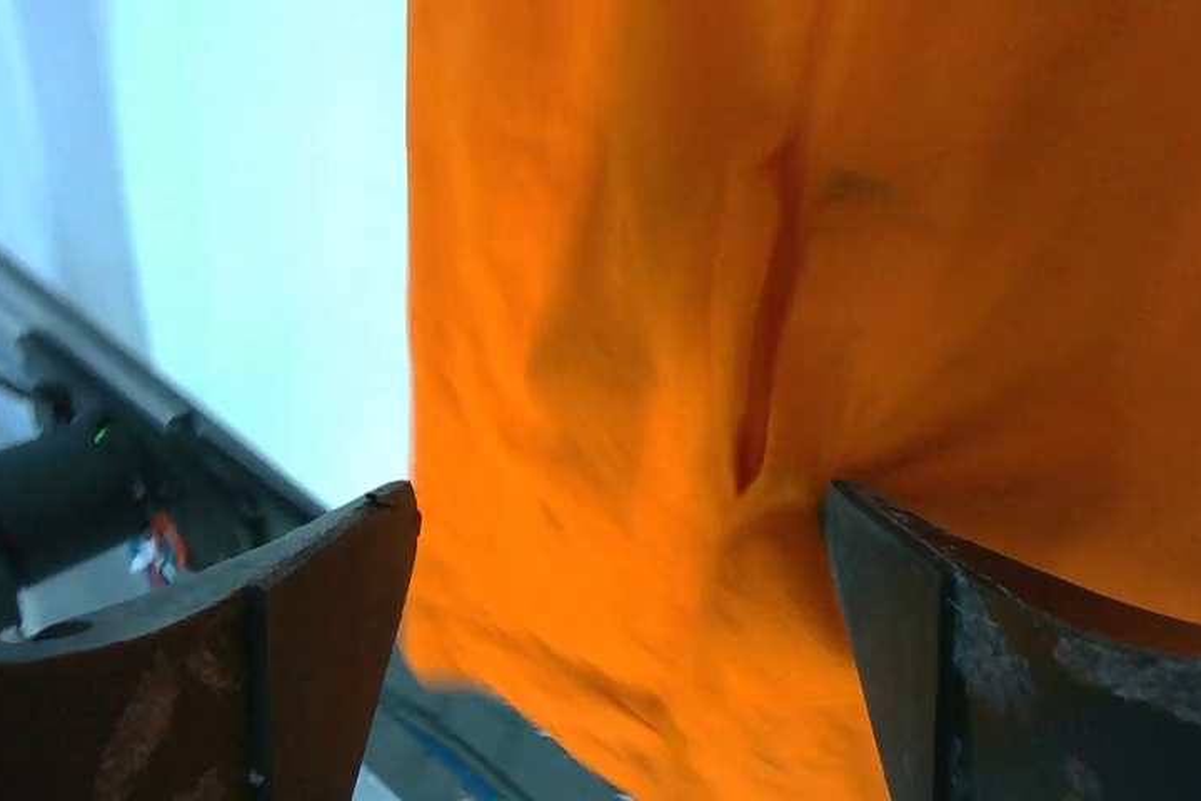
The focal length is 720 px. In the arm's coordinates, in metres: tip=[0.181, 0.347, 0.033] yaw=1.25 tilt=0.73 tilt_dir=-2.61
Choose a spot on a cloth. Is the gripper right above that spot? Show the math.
Cloth: at (609, 384)
Spot straight below the gripper: (655, 466)
Offset right in the image ≈ -0.012 m
Offset up in the image ≈ 0.017 m
Image right, in the arm's axes = (cos(yaw), sin(yaw)) = (cos(1.25), sin(1.25)) = (0.315, 0.949)
Image up, in the arm's axes = (-sin(yaw), cos(yaw)) = (-0.949, 0.315)
Move = offset right · image right + offset up · image up = -0.012 · (0.315, 0.949) + 0.017 · (-0.949, 0.315) = (-0.020, -0.006) m
Target = tip + move = (0.181, 0.347) + (-0.020, -0.006) = (0.161, 0.341) m
Length of the move = √((-0.020)² + (-0.006)²) = 0.021 m
Lined up (within 0.02 m)? 0.021 ≥ 0.02, so no
